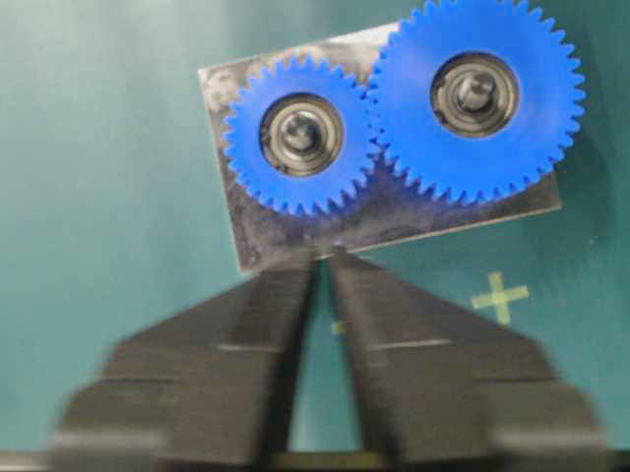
In camera coordinates, pixel [202, 68] has a depth of 0.316 m.
Relative to the camera, pixel [49, 333] sits at a depth of 0.323 m.
The estimated depth of pixel [198, 281] from the camera is 0.317 m.
Pixel [201, 207] lies at roughly 0.317 m from the camera.
